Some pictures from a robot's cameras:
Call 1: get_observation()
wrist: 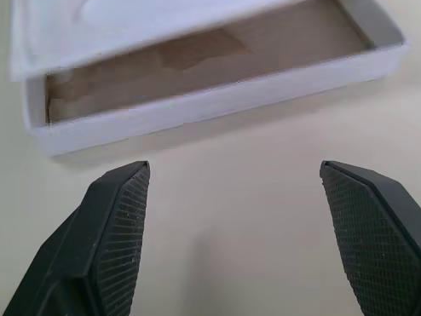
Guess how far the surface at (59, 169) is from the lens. 14.7 cm.
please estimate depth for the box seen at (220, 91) 15.3 cm.
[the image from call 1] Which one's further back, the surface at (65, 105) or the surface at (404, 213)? The surface at (65, 105).
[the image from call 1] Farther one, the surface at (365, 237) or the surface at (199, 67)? The surface at (199, 67).
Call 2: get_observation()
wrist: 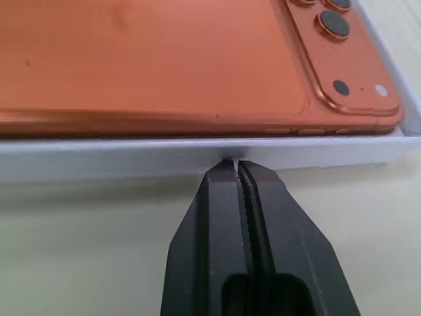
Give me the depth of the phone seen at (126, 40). 9.5 cm.
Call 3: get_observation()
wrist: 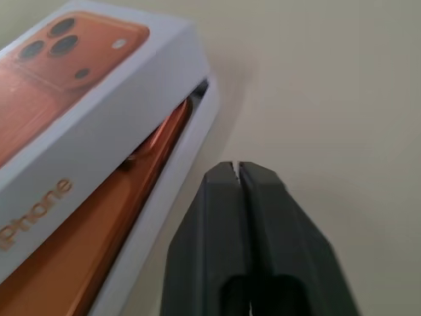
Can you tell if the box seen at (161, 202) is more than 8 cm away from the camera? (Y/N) Y.
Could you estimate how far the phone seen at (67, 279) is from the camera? 11.1 cm.
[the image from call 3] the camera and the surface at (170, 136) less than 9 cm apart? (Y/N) N.
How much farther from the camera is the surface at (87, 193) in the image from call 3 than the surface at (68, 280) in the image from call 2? 3.6 cm.
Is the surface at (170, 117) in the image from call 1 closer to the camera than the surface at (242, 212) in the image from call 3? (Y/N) N.
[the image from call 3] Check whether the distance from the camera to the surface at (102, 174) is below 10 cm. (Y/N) N.
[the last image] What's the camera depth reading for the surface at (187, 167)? 14.5 cm.
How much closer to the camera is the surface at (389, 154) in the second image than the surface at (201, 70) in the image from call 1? 3.7 cm.
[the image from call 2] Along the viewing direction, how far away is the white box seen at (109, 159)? 8.6 cm.
